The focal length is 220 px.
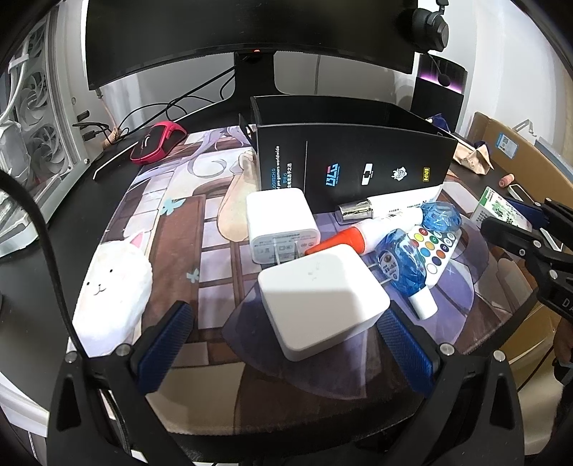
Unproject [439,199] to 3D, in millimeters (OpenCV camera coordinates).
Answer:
(168, -42, 195)

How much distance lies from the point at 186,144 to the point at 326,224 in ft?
0.837

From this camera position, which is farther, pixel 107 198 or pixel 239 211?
pixel 107 198

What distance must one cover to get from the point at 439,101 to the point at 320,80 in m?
0.303

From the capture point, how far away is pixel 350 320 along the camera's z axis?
0.289ft

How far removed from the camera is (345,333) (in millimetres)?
89

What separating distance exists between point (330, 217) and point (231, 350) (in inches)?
4.66

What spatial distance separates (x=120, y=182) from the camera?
8.87 inches

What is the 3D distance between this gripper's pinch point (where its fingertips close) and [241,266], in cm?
3.3

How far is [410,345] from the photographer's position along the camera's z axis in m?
0.070

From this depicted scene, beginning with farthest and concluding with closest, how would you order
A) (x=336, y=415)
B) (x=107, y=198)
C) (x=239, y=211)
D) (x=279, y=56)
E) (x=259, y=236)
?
(x=279, y=56)
(x=107, y=198)
(x=239, y=211)
(x=259, y=236)
(x=336, y=415)

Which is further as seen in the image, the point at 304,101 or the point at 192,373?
the point at 304,101

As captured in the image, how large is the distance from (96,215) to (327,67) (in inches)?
22.33

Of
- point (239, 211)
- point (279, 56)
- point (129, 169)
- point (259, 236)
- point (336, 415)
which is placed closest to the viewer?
point (336, 415)

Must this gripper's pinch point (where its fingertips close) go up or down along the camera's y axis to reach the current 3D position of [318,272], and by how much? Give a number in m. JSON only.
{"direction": "up", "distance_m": 0.018}

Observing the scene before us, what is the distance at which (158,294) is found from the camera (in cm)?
12.0

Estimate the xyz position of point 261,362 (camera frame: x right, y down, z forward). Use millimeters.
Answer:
(-12, 61, 96)

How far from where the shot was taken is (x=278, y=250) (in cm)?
13.1

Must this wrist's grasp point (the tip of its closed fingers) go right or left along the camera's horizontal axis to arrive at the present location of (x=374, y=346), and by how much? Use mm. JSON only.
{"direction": "right", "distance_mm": 47}

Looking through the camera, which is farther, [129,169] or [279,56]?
[279,56]

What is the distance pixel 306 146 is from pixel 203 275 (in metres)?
0.104

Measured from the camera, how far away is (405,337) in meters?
0.075

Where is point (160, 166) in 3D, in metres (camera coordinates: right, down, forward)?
(-0.163, -0.094, 0.243)

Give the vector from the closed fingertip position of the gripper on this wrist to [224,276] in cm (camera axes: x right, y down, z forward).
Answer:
(-3.8, -1.1, 0.1)

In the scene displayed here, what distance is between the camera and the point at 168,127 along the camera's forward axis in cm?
25.9

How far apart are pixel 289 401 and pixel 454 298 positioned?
0.406 ft

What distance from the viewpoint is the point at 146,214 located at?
176mm
